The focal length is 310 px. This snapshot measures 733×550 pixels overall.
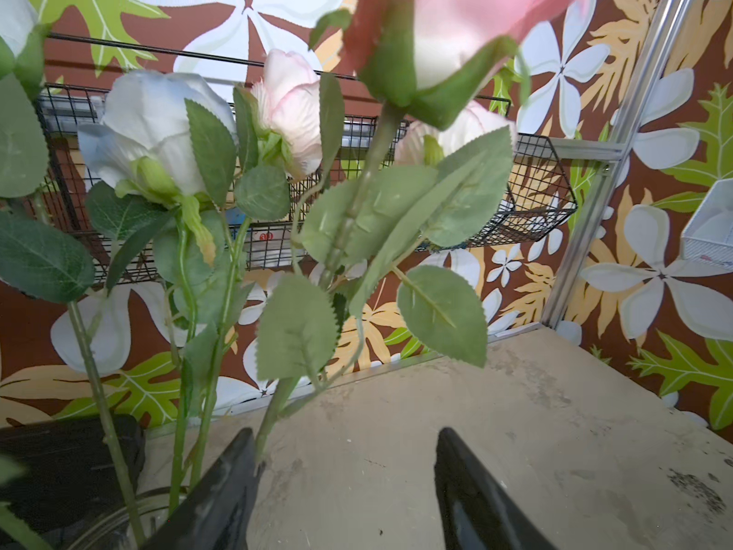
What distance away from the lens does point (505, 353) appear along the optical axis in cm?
67.3

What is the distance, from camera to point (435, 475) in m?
0.097

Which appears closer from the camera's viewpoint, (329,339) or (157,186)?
(329,339)

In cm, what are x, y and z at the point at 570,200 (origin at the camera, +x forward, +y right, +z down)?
(70.1, 44.2, -15.2)

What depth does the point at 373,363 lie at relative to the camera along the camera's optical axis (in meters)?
0.619

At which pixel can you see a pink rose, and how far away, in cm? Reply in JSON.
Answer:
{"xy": [456, 29], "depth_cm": 7.7}

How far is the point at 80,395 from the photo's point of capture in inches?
15.09

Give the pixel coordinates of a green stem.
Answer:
(276, 414)

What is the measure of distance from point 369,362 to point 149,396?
37.0 cm

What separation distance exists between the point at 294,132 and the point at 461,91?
0.506 ft

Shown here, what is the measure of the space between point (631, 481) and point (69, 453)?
706mm

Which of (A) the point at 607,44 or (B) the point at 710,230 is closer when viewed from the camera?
(B) the point at 710,230

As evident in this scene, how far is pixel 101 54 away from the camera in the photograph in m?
0.267

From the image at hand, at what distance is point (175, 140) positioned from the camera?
0.140m

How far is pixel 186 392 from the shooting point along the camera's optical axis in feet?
0.520

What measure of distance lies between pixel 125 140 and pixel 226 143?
45mm

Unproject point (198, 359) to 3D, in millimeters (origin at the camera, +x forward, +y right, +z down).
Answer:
(160, -91, 43)

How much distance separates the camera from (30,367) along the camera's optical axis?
13.53 inches

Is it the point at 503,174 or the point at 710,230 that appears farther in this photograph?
the point at 710,230
